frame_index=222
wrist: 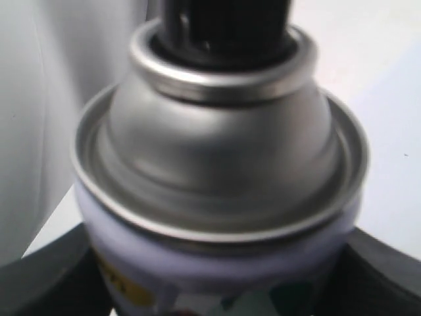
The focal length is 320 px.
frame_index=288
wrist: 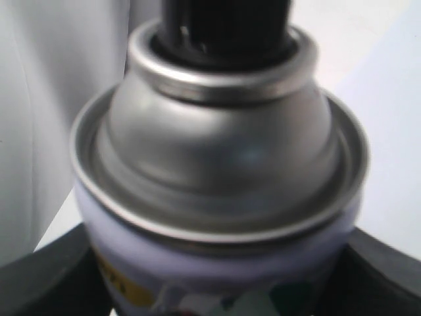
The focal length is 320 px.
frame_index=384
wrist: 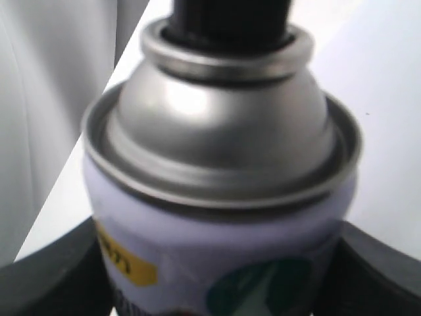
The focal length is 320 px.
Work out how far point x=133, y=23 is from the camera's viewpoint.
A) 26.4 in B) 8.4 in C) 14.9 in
A) 26.4 in
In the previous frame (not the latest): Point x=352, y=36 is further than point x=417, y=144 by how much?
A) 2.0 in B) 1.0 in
A) 2.0 in
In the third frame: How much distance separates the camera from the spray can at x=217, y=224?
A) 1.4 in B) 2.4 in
B) 2.4 in
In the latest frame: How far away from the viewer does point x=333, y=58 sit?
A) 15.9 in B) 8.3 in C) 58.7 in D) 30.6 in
B) 8.3 in
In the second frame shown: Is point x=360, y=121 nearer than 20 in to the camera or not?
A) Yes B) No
A) Yes
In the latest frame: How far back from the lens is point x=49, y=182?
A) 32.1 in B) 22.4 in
A) 32.1 in
